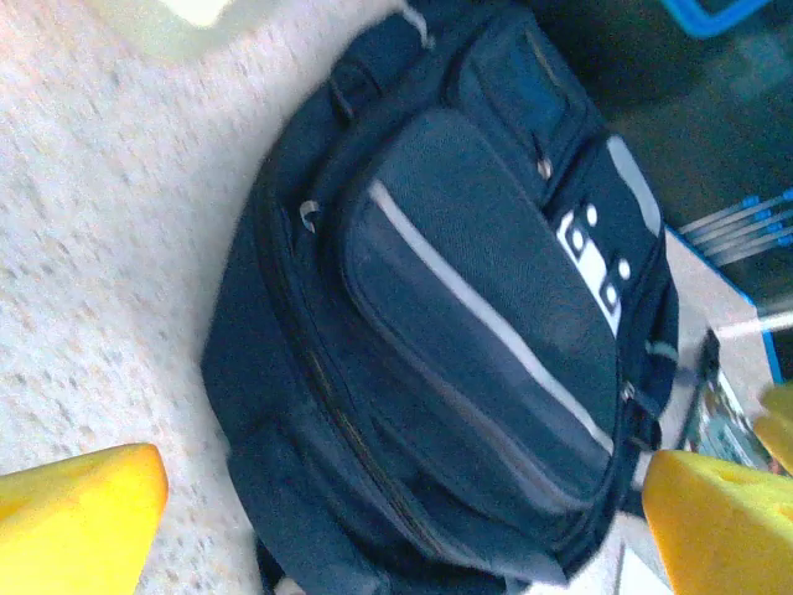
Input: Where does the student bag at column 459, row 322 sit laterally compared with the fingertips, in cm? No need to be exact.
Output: 3 centimetres to the right
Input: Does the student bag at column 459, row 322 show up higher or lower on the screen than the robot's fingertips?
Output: higher
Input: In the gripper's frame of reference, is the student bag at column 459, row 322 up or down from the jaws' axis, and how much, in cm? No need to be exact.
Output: 5 centimetres down
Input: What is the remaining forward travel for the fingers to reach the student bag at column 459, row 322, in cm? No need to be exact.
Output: about 15 centimetres
